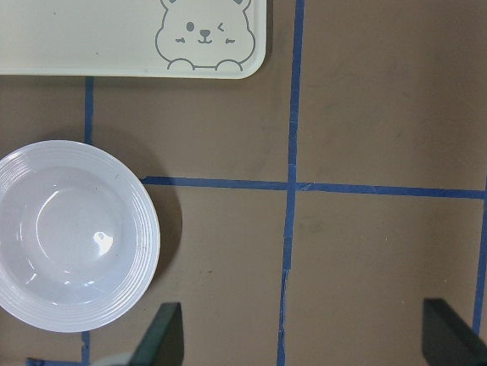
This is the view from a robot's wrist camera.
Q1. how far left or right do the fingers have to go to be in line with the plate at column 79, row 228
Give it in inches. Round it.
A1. left by 10

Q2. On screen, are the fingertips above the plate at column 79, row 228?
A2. no

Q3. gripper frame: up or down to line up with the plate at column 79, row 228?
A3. down

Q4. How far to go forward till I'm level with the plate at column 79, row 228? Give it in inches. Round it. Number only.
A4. 12

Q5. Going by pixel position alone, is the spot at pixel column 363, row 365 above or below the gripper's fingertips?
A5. below

